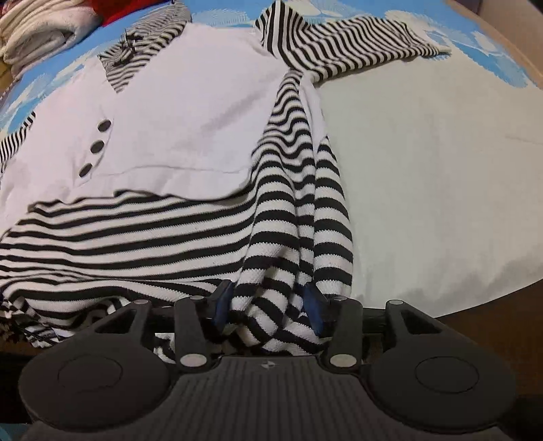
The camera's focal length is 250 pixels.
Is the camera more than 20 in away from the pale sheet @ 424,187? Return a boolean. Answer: false
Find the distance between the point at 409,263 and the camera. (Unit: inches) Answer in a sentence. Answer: The estimated depth of the point at 409,263 from the camera is 6.9 in.
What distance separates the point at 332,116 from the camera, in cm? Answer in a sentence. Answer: From the lens, the point at 332,116 is about 24.3 cm away.
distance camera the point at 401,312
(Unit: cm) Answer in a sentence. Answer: The camera is separated from the point at 401,312 by 8.0 cm.
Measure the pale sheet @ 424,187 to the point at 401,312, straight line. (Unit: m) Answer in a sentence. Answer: Measured point to point, the pale sheet @ 424,187 and the point at 401,312 are 0.168 m apart.
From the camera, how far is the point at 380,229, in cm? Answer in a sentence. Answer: The z-distance from the camera to the point at 380,229 is 18.8 cm.
